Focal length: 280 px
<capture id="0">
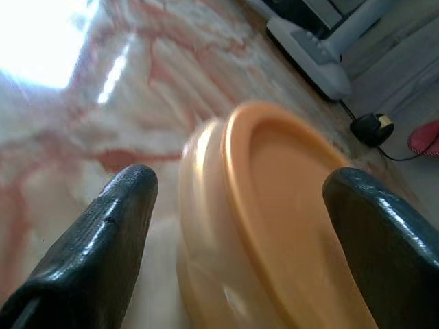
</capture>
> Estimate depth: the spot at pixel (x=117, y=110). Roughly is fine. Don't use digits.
six inches
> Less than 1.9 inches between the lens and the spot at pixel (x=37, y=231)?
nope
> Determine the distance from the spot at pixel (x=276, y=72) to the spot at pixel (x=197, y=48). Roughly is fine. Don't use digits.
eight inches
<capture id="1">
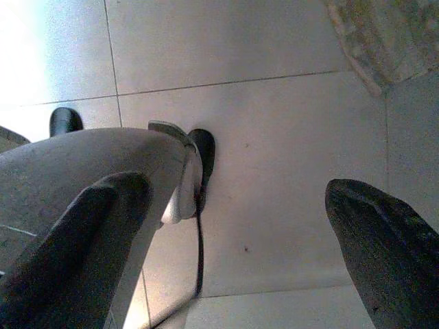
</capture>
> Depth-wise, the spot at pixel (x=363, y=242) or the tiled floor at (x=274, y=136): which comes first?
the spot at pixel (x=363, y=242)
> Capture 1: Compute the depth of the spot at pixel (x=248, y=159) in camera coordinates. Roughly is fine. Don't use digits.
twenty-four inches
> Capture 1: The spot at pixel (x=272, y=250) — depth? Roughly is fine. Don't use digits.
twenty-five inches
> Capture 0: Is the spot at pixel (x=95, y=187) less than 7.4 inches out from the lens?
yep
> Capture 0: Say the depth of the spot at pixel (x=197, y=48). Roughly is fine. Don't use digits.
eleven inches
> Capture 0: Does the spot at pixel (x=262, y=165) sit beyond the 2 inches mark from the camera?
yep
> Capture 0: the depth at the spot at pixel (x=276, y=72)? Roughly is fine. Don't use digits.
eighteen inches
